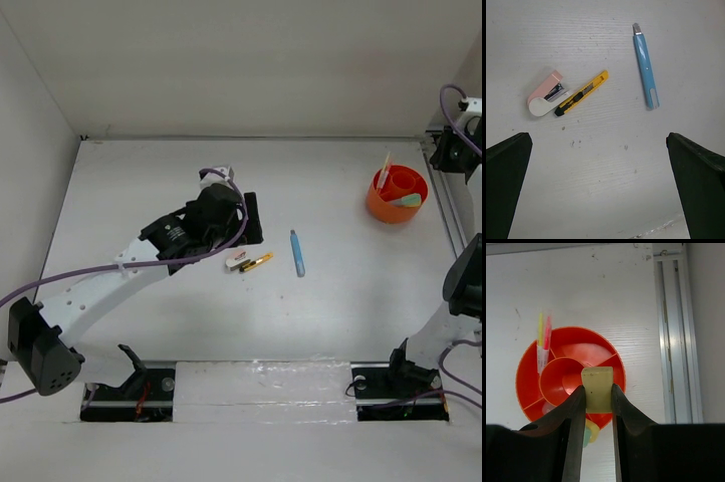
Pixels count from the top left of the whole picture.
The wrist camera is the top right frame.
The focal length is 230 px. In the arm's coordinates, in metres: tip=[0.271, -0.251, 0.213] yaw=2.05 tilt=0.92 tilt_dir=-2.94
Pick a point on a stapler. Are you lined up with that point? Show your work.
Stapler: at (545, 94)
Where the gripper would land if lowered straight down: (558, 121)
Gap right in the image ≈ -0.021 m
Gap up in the image ≈ 0.037 m
Image right, in the arm's axes = (cos(yaw), sin(yaw)) = (cos(2.05), sin(2.05)) = (-0.461, 0.887)
Image up, in the arm's axes = (-sin(yaw), cos(yaw)) = (-0.887, -0.461)
Move = gap right × image right + gap up × image up = -0.021 × (-0.461, 0.887) + 0.037 × (-0.887, -0.461) = (-0.023, -0.036) m
Target = tip + move = (0.271, -0.251) + (-0.023, -0.036) = (0.248, -0.287) m
Distance to move = √((-0.023)² + (-0.036)²) = 0.043 m
Lined up (within 0.02 m)? 0.043 ≥ 0.02, so no
